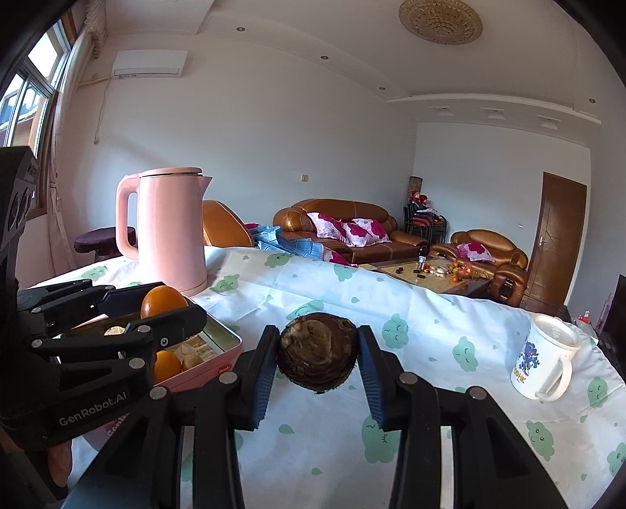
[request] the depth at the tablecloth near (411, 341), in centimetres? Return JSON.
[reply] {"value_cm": 33.5}
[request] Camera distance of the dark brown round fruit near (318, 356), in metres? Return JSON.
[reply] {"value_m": 0.100}
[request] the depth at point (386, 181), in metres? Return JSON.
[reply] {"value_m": 3.827}
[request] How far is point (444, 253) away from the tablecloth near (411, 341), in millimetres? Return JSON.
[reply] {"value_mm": 3170}
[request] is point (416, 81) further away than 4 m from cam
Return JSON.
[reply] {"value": false}
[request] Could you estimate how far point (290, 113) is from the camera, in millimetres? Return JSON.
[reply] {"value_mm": 2483}
